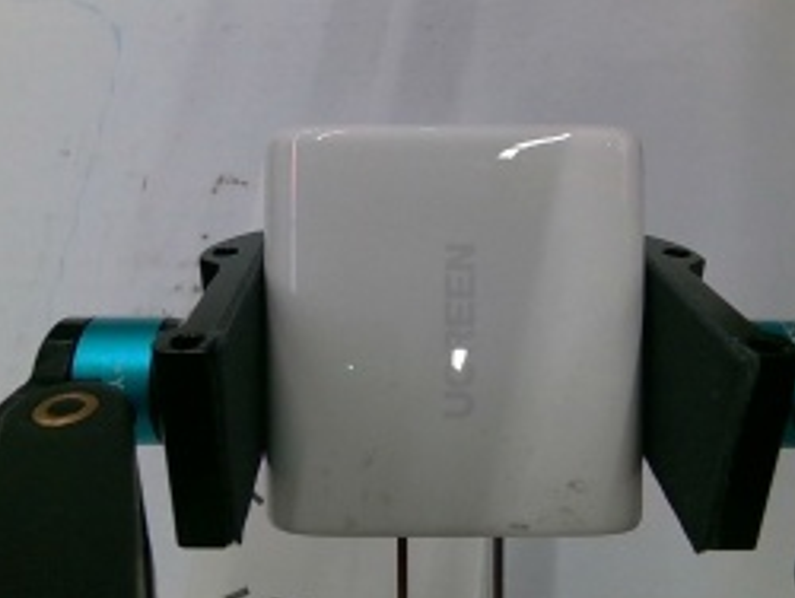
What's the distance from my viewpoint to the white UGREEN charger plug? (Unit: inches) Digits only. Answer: 2.9
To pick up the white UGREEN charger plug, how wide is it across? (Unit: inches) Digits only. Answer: 1.6
